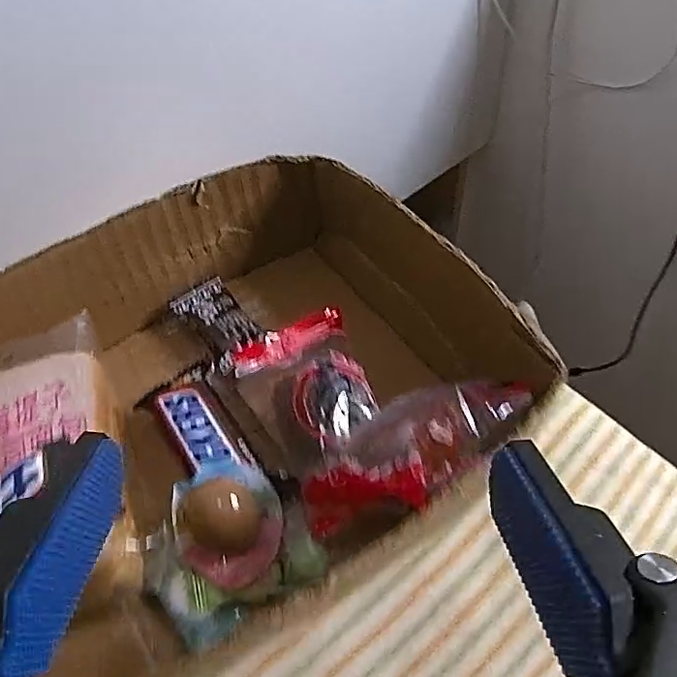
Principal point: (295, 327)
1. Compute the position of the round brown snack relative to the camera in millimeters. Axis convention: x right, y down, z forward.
(-28, 77, 193)
